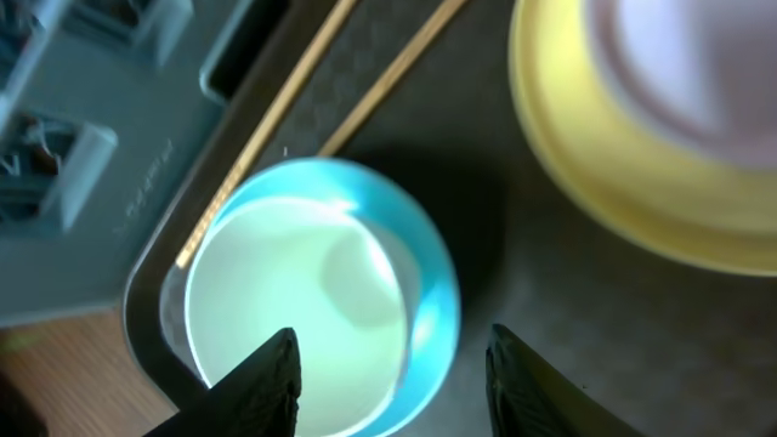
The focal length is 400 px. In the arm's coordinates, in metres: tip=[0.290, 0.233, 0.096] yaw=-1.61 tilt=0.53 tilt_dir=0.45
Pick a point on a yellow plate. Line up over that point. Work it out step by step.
Yellow plate: at (688, 205)
Going straight down, the gripper lands at: (420, 318)
Gap right in the picture ≈ 0.104 m
Gap up in the picture ≈ 0.042 m
Picture right, in the arm's axes = (cos(yaw), sin(yaw)) = (cos(-1.61), sin(-1.61)) = (-0.039, -0.999)
Picture up, in the arm's axes = (-sin(yaw), cos(yaw)) = (0.999, -0.039)
Move = gap right * picture right + gap up * picture up = 0.104 * (-0.039, -0.999) + 0.042 * (0.999, -0.039) = (0.038, -0.106) m
Target = tip + move = (0.290, 0.233) + (0.038, -0.106) = (0.328, 0.127) m
Length of the move = sqrt(0.038^2 + (-0.106)^2) = 0.113 m
Lined up already (within 0.02 m)? 0.113 >= 0.02, so no
